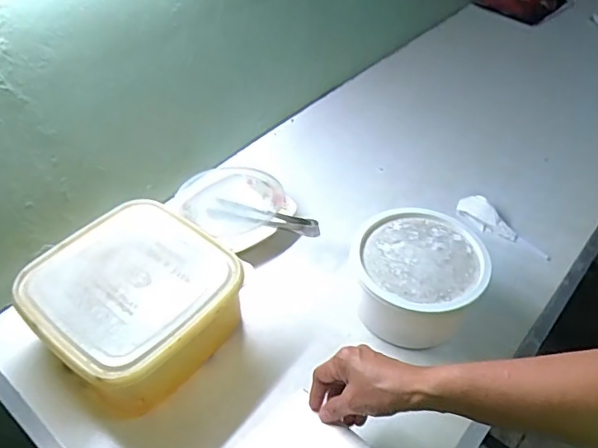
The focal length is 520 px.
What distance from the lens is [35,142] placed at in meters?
0.639

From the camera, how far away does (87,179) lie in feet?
2.433

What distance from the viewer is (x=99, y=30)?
0.655m

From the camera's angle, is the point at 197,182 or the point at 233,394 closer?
the point at 233,394

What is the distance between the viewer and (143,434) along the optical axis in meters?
0.593

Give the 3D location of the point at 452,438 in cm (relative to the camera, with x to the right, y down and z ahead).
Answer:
(16.5, 23.1, 56.2)

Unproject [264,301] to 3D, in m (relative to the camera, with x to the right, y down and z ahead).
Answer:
(-0.047, 0.105, 0.702)

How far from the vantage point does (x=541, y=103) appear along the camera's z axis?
47.70 inches

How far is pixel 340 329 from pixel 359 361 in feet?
0.549

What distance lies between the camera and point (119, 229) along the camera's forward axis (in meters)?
0.661

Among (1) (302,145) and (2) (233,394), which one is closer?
(2) (233,394)

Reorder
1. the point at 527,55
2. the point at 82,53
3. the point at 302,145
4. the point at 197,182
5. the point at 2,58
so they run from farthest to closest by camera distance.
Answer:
the point at 527,55 > the point at 302,145 > the point at 197,182 > the point at 82,53 > the point at 2,58

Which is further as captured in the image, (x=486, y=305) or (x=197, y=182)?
(x=197, y=182)

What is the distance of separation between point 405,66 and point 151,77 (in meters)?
0.609

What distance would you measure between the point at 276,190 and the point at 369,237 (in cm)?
22.2

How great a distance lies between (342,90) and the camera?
1.058 m

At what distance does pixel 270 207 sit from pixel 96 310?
0.327 metres

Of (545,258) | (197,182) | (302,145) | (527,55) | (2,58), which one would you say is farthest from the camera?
(527,55)

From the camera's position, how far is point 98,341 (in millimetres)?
552

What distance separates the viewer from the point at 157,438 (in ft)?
1.941

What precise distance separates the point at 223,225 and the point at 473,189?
1.325ft

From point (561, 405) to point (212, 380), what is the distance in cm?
39.5

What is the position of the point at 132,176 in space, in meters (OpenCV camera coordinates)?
(-0.266, -0.076, 0.834)
